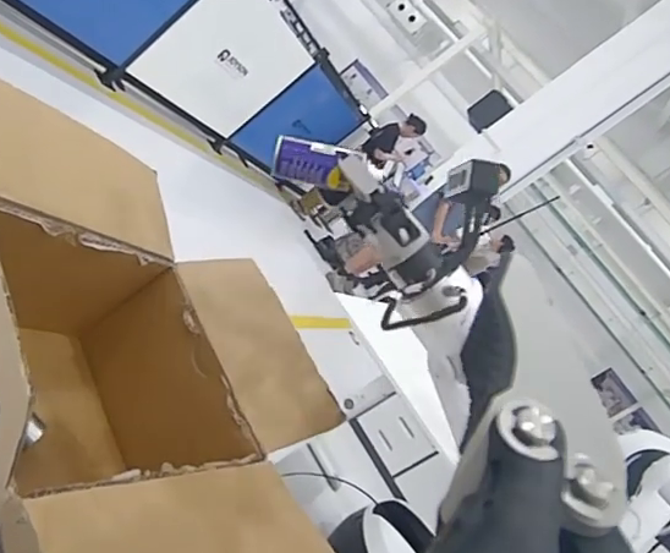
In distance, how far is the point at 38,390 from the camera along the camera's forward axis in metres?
0.55

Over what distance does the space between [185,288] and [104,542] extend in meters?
0.32

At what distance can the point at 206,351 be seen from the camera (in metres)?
0.57

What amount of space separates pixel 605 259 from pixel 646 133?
1466 millimetres

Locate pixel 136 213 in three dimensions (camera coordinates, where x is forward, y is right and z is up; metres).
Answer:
(0.595, -0.208, 0.066)

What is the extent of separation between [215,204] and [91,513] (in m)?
3.48

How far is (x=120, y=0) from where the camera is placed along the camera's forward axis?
281.0cm

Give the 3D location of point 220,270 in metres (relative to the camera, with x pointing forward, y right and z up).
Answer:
(0.644, -0.125, 0.006)

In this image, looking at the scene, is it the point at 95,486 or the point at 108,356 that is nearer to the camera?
the point at 95,486

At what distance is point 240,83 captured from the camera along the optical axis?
4.00 metres

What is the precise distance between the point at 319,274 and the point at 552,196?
11.887ft

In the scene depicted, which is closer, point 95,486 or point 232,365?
point 95,486

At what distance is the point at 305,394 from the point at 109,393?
0.21 m

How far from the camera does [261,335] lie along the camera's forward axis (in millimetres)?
623

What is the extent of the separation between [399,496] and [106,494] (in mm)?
3103

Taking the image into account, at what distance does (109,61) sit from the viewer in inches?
123.06

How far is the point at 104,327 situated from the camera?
0.63 m

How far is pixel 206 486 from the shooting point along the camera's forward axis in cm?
43.5

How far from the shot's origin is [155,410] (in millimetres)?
589

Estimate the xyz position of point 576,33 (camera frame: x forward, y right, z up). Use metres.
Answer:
(6.601, 2.548, 2.594)
